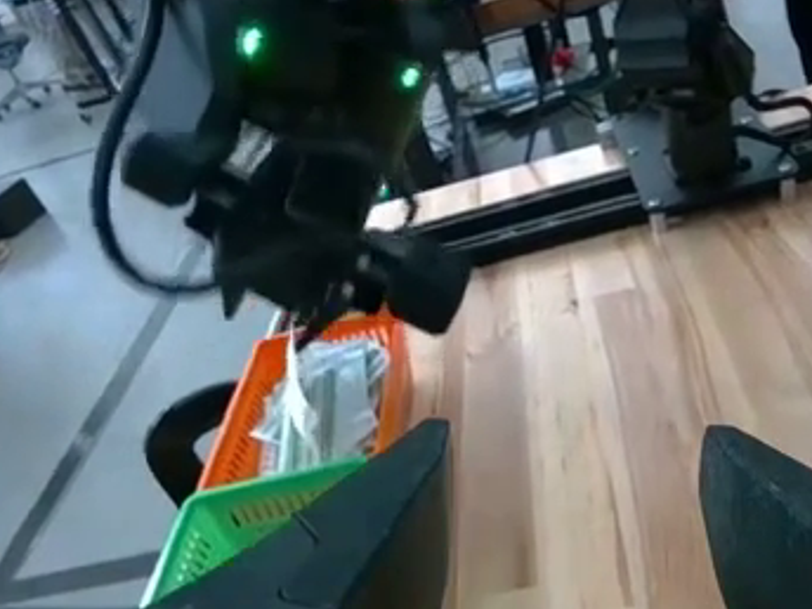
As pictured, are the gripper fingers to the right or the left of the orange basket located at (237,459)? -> right
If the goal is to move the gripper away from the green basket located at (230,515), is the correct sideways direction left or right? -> right
